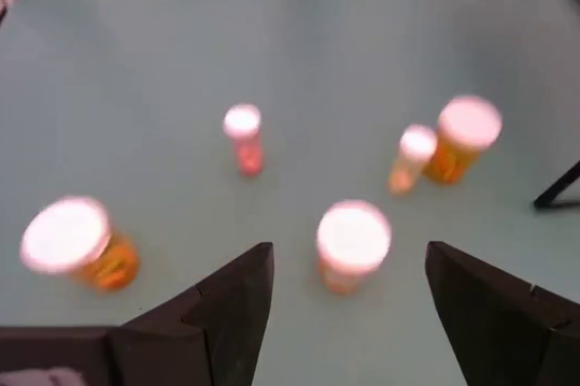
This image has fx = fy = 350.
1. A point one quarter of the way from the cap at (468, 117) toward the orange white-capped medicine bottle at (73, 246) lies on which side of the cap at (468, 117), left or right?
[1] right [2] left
2
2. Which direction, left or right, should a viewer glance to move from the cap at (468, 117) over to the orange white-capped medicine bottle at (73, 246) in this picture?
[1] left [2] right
1
